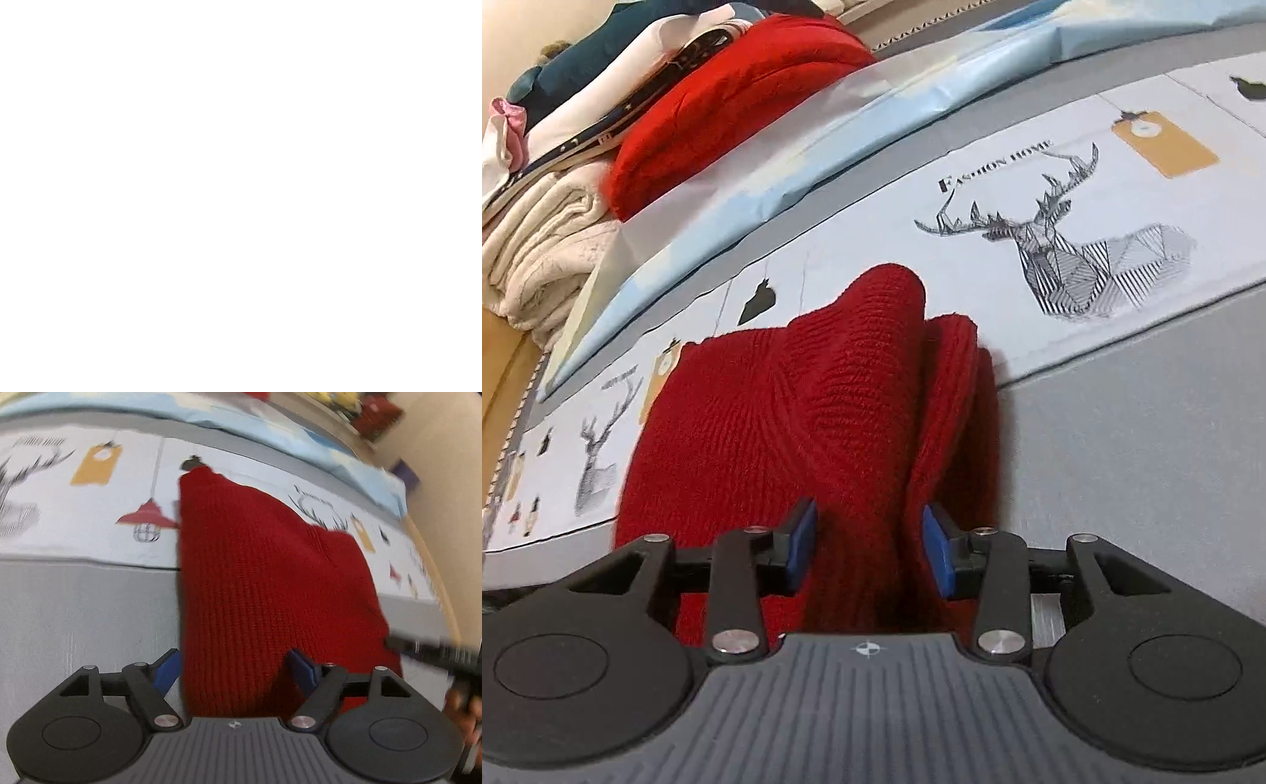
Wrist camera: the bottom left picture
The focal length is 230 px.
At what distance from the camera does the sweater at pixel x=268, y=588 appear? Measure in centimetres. 17.6 centimetres
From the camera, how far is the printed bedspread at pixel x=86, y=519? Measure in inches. 9.0 inches
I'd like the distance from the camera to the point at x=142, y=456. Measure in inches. 12.6 inches
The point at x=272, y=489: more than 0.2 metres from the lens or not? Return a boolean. true
